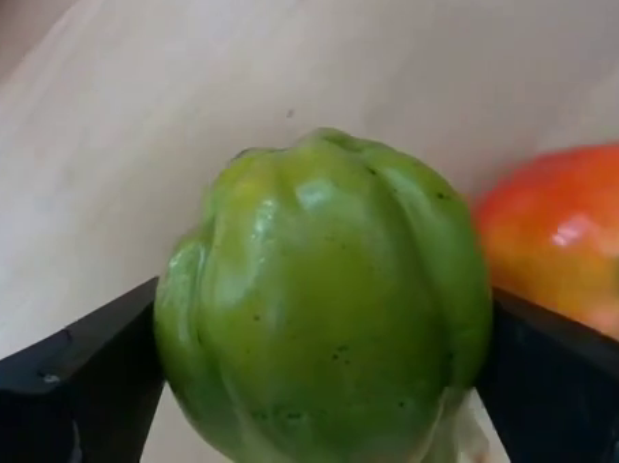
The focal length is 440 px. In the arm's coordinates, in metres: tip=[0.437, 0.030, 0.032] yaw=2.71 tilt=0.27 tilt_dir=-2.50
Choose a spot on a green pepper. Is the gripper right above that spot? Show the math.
Green pepper: at (323, 300)
Spot straight below the gripper: (318, 299)
Gap right in the image ~ -0.007 m
Gap up in the image ~ 0.010 m
Image right, in the arm's axes = (cos(yaw), sin(yaw)) = (cos(2.71), sin(2.71)) = (-0.908, 0.418)
Image up, in the arm's axes = (-sin(yaw), cos(yaw)) = (-0.418, -0.908)
Move = gap right * image right + gap up * image up = -0.007 * (-0.908, 0.418) + 0.010 * (-0.418, -0.908) = (0.002, -0.012) m
Target = tip + move = (0.437, 0.030) + (0.002, -0.012) = (0.439, 0.018) m
Distance to move = sqrt(0.002**2 + (-0.012)**2) = 0.012 m
Lined up (within 0.02 m)? 0.012 < 0.02, so yes
